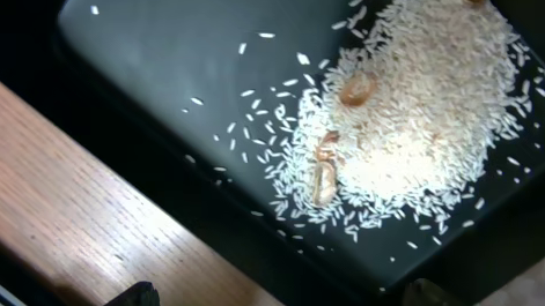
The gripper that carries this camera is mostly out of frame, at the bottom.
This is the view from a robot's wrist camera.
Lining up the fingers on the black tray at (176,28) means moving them 52 millimeters left and 52 millimeters up.
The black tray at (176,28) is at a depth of 192 millimeters.
